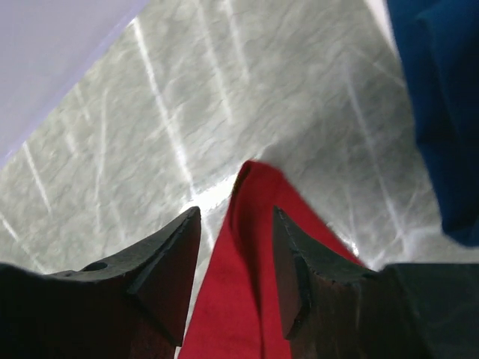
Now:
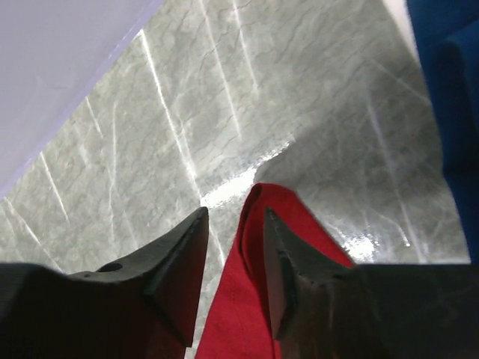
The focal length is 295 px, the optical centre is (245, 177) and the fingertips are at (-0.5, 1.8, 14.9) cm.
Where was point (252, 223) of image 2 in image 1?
[244, 198]
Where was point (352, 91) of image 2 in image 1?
[334, 74]
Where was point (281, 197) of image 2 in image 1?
[269, 176]
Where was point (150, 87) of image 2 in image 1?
[141, 74]
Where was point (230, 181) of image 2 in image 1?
[220, 164]
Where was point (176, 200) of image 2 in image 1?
[165, 185]
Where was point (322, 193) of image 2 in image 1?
[308, 171]
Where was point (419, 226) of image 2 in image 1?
[396, 199]
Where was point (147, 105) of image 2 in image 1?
[139, 92]
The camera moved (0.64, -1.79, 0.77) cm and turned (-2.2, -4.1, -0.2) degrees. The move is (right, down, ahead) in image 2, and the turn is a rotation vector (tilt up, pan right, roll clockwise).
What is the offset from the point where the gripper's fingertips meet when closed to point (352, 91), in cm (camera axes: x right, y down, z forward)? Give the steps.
In image 1: (334, 74)
Lens distortion: small
With the camera's turn undone = (334, 74) rotated by (2.2, 4.1, 0.2) degrees = (359, 59)
Parallax in y = 59 - 91 = -32 px
Pixels from centre = 59 - 177 = -118 px
Depth = (focal length * move down - pixels from centre * move ahead) / parallax = (295 * (-1.79) - (-118) * 0.77) / (-32) = (-528.05 - (-90.86)) / (-32) = -437.19 / (-32) = 13.7 cm
Right of the camera = (x - centre x) * depth / focal length = (352 - 245) * 13.7 / 295 = 5.0 cm
Down from the camera = (y - centre y) * depth / focal length = (91 - 177) * 13.7 / 295 = -4.0 cm
Offset = (right, down, depth) - fingertips = (5.0, -4.0, 13.7) - (-0.5, 1.8, 14.9) = (5.5, -5.8, -1.2) cm
If I closed now, would that point be between the fingertips? no
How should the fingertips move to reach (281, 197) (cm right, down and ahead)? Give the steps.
In image 1: (269, 176)
Lens distortion: small
With the camera's turn undone = (269, 176) rotated by (2.2, 4.1, 0.2) degrees = (290, 165)
Parallax in y = 165 - 197 = -32 px
Pixels from centre = 165 - 177 = -12 px
Depth = (focal length * move down - pixels from centre * move ahead) / parallax = (295 * (-1.79) - (-12) * 0.77) / (-32) = (-528.05 - (-9.24)) / (-32) = -518.81 / (-32) = 16.2 cm
Right of the camera = (x - centre x) * depth / focal length = (281 - 245) * 16.2 / 295 = 2.0 cm
Down from the camera = (y - centre y) * depth / focal length = (197 - 177) * 16.2 / 295 = 1.1 cm
Offset = (right, down, depth) - fingertips = (2.0, 1.1, 16.2) - (-0.5, 1.8, 14.9) = (2.5, -0.7, 1.3) cm
If I closed now, would that point be between the fingertips? maybe
